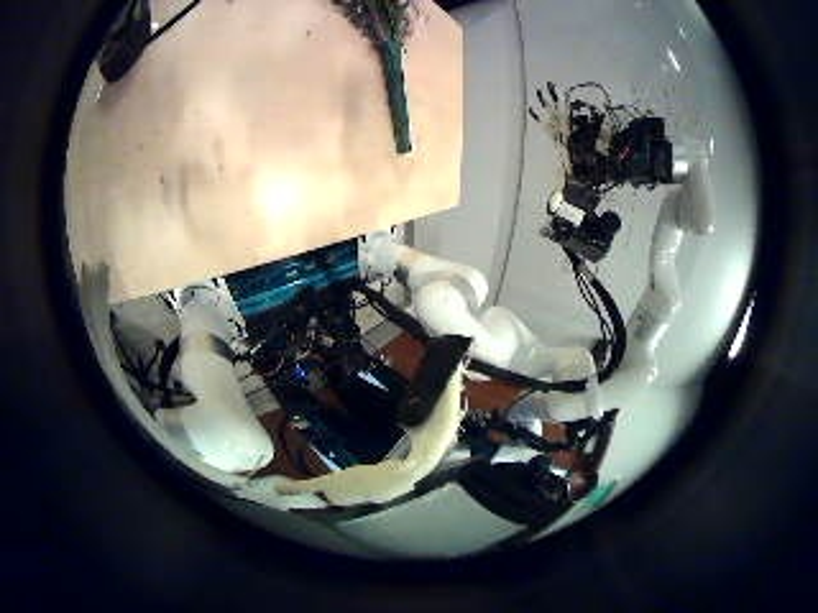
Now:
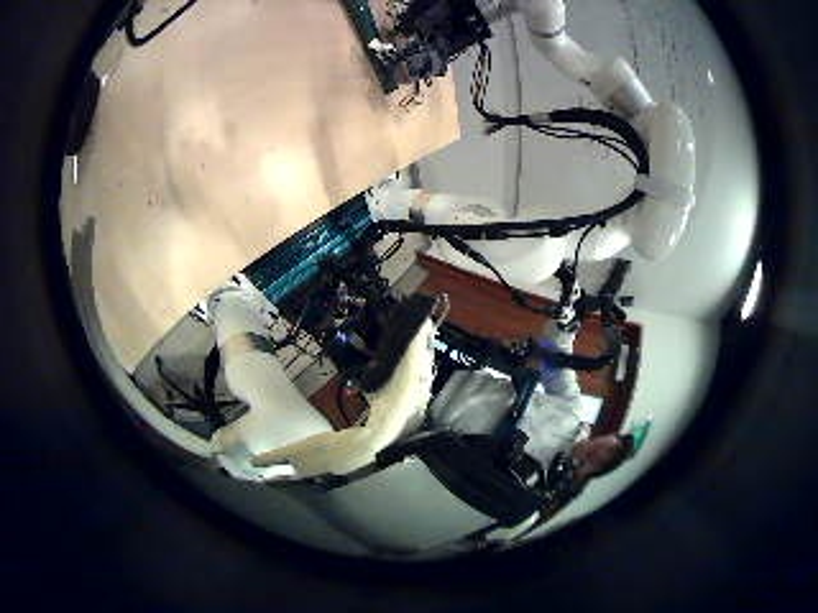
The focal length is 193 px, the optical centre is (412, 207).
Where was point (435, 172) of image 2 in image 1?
[428, 232]
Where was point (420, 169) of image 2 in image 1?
[415, 227]
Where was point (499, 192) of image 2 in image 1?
[487, 267]
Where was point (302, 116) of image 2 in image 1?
[322, 156]
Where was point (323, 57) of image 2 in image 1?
[353, 109]
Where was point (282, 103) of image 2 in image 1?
[308, 140]
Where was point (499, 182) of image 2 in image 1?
[489, 253]
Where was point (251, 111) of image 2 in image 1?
[279, 137]
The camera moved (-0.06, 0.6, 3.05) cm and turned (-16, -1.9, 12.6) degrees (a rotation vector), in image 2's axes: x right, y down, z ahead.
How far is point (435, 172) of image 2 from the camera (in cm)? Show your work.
Same point in image 1: (428, 232)
Lens distortion: small
Without the rotation = (428, 232) rotated by (16, 1.9, -12.6) degrees = (434, 173)
Shift in x = 434 - 435 = -1 px, too small to triangulate
Depth ≈ 145.8 cm
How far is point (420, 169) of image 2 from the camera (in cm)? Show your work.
Same point in image 1: (415, 227)
Lens distortion: small
Without the rotation = (415, 227) rotated by (16, 1.9, -12.6) degrees = (420, 171)
Shift in y = 171 - 169 = 2 px, too small to triangulate
Depth ≈ 153.5 cm
